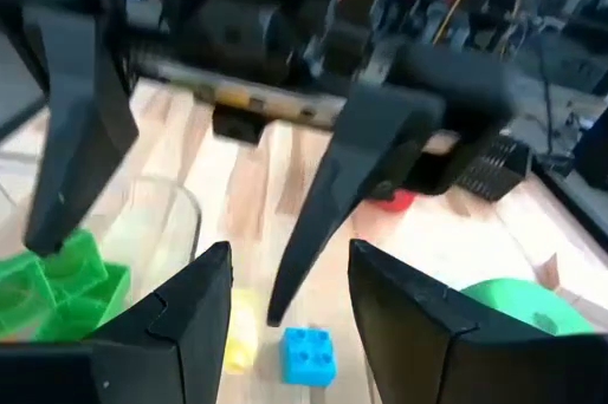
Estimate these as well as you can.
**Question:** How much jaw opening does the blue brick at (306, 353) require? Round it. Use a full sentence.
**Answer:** The breadth of the blue brick at (306, 353) is about 4 centimeters.

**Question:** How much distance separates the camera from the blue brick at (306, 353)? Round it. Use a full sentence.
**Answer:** From the viewpoint of this photo, the blue brick at (306, 353) is 26 centimeters away.

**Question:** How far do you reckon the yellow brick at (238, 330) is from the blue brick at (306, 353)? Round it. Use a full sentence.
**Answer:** As the crow flies, the yellow brick at (238, 330) to the blue brick at (306, 353) is 6 centimeters.

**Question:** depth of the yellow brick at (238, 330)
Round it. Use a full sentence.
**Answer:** The camera sees the yellow brick at (238, 330) at a depth of 28 centimeters.

